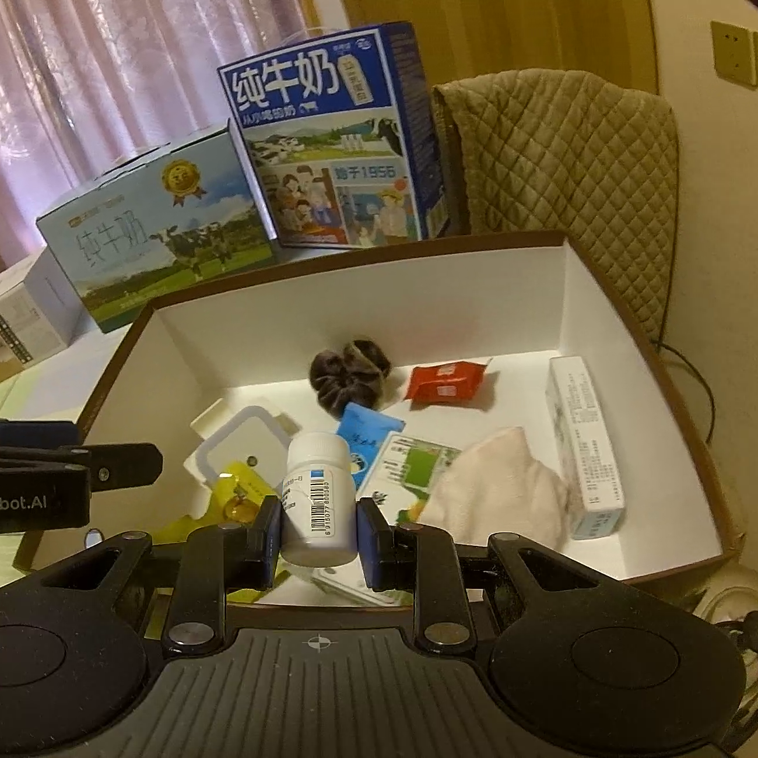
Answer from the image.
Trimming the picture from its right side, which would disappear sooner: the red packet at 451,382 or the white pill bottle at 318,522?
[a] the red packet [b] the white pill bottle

a

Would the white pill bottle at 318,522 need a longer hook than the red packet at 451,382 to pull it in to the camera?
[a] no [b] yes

a

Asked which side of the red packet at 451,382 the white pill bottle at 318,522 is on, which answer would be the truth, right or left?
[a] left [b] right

a

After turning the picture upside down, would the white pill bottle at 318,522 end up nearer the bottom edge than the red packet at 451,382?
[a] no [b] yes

a

